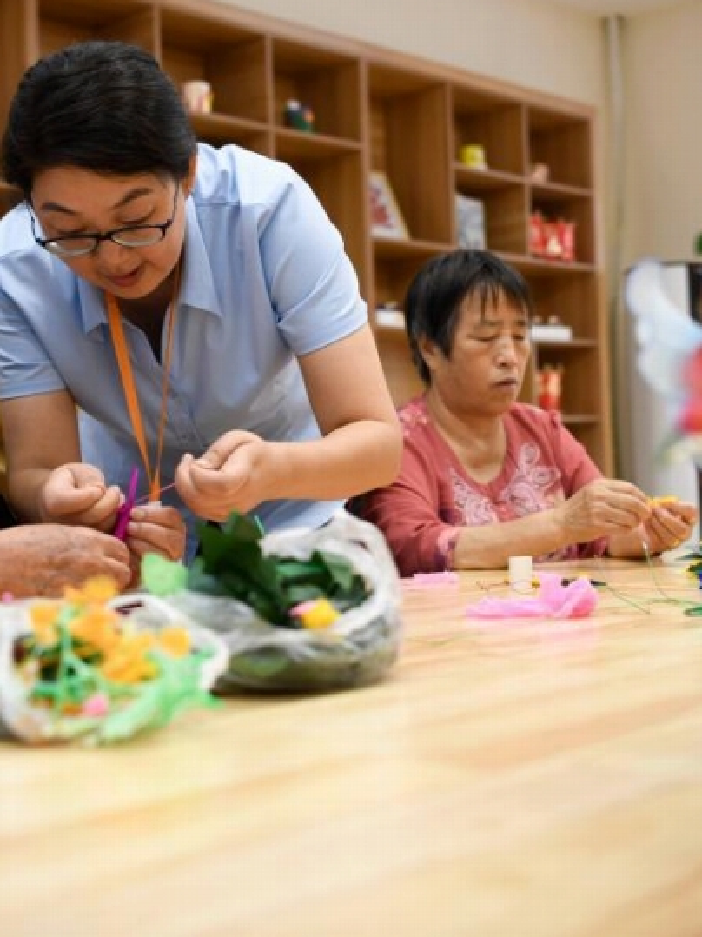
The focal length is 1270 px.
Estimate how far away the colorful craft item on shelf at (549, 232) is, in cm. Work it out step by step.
Endpoints: (540, 211), (540, 257)
Actual size ≈ 23.1 cm
Apparent size = 257 - 211 = 46 px
Distance from the camera = focal length * actual size / apparent size = 1270 * 23.1 / 46 = 637.8 cm
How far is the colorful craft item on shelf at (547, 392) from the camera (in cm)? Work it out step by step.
Endpoints: (549, 364), (548, 411)
Actual size ≈ 23.0 cm
Apparent size = sqrt((549 - 548)^2 + (411 - 364)^2) = 47 px
Distance from the camera = focal length * actual size / apparent size = 1270 * 23.0 / 47 = 621.5 cm
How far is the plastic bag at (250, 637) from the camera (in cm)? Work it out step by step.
Endpoints: (167, 600), (402, 600)
Actual size ≈ 16.4 cm
Apparent size = 402 - 167 = 235 px
Distance from the camera = focal length * actual size / apparent size = 1270 * 16.4 / 235 = 88.6 cm
